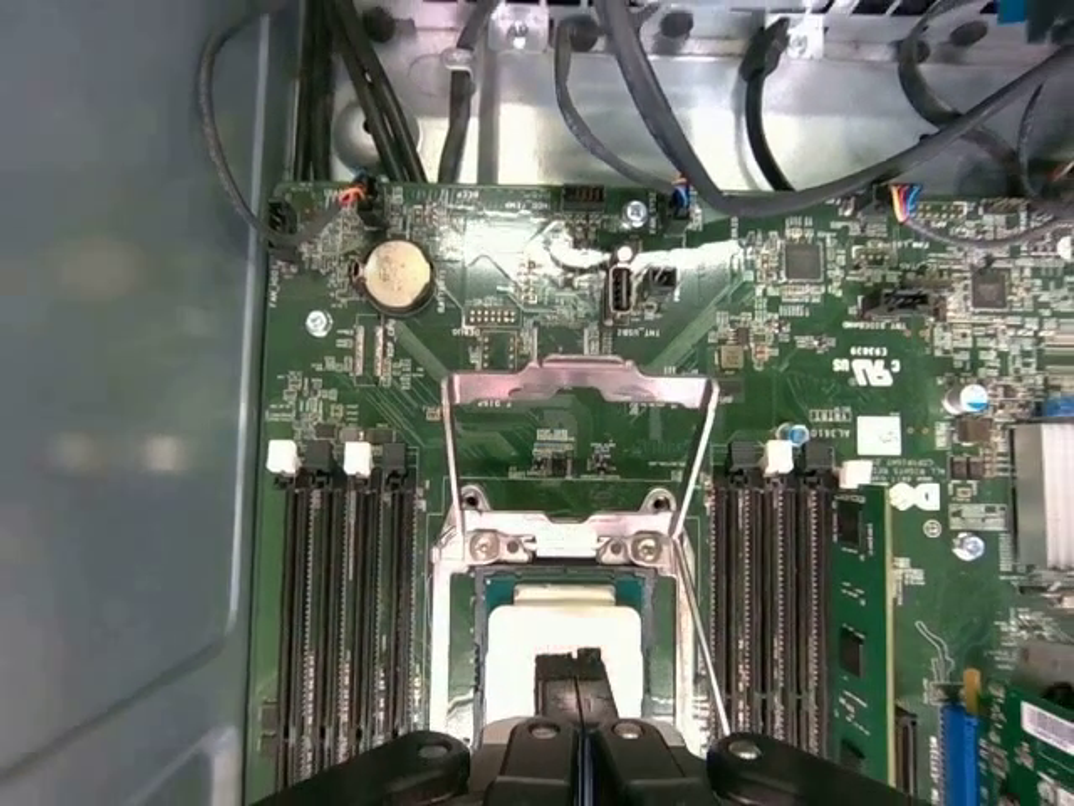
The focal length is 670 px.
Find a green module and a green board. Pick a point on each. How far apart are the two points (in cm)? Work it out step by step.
Green module: at (833, 544), depth ≈ 18.8 cm
Green board: at (759, 314), depth ≈ 20.2 cm
Gap across the image ≈ 6.9 cm
Depth gap = 20.2 − 18.8 = 1.4 cm
Total distance = √(gap across the image² + depth gap²) = √(6.9² + 1.4²) = 7.0 cm
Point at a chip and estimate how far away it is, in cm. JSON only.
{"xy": [802, 264], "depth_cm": 20.3}
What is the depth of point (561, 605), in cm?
18.6
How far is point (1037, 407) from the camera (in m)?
0.200
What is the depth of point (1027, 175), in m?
0.203
